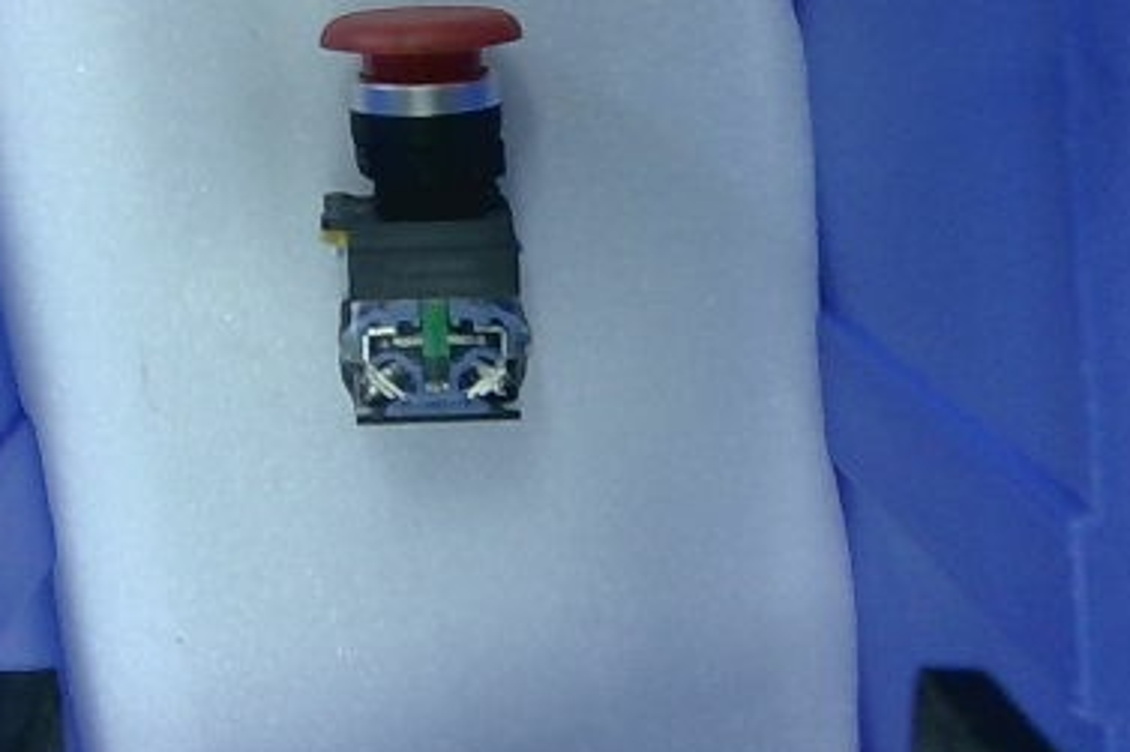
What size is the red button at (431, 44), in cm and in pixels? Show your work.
Physical span ≈ 3.3 cm
Opposite edges: (322, 44), (502, 44)
Span in pixels = 502 − 322 = 180 px
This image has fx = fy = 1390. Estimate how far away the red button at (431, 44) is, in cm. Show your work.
Distance = focal length × physical span / span in pixels = 1390 × 3.3 / 180 = 25.5 cm
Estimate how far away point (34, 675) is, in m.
0.141
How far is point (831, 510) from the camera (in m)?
0.301
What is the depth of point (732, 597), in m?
0.304
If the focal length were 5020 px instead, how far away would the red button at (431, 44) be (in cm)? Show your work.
Distance = focal length × physical span / span in pixels = 5020 × 3.3 / 180 = 92.0 cm
